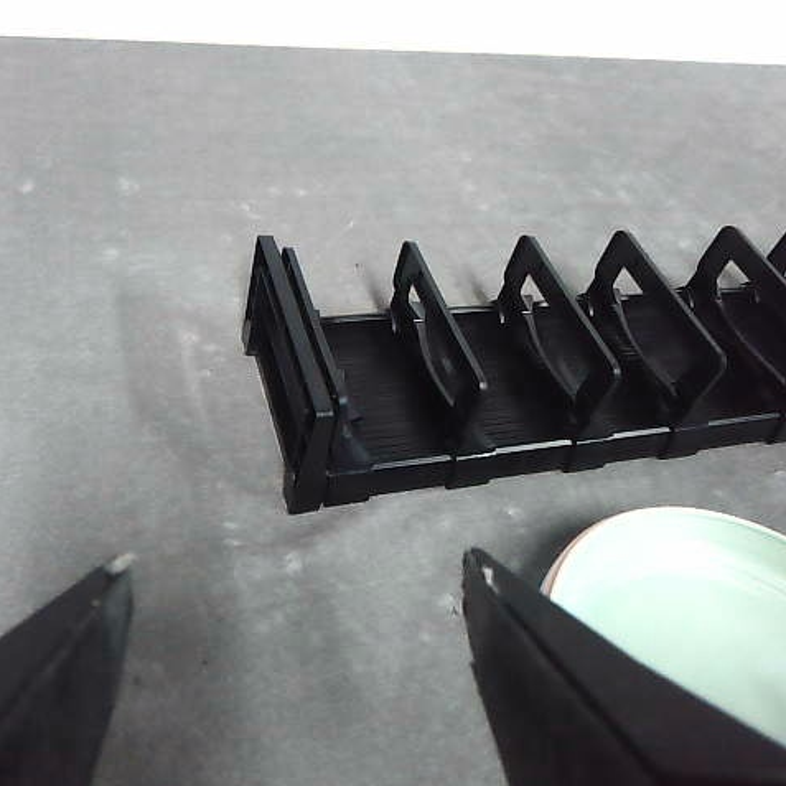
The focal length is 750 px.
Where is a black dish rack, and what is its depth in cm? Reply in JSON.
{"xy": [421, 394], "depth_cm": 41.8}
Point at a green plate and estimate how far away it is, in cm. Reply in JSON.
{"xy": [702, 594], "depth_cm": 37.4}
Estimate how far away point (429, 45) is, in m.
0.70
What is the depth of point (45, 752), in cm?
9.0
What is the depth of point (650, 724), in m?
0.07
